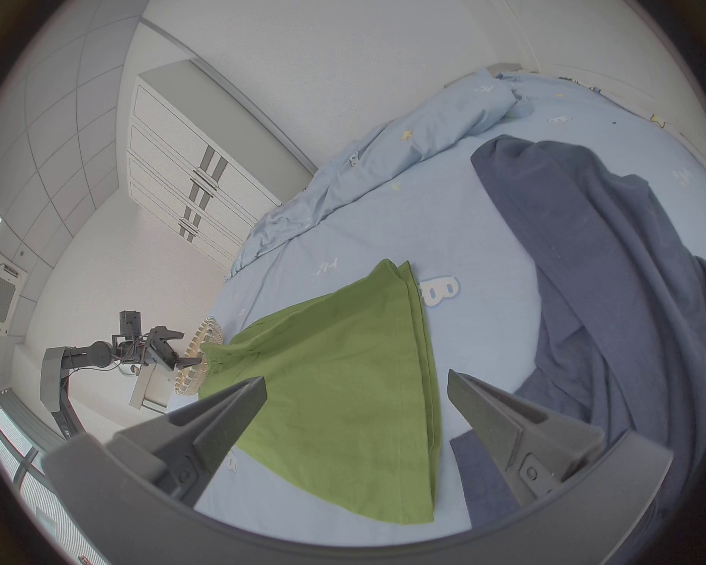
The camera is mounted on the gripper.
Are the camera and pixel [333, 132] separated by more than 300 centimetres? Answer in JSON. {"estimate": false}
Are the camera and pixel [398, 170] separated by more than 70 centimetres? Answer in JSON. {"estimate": false}
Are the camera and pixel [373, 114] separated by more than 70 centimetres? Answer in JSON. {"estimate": true}
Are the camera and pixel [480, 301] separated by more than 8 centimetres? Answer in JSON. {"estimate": true}
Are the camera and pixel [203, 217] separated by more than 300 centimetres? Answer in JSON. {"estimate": false}
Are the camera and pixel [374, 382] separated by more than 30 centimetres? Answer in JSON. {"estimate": false}
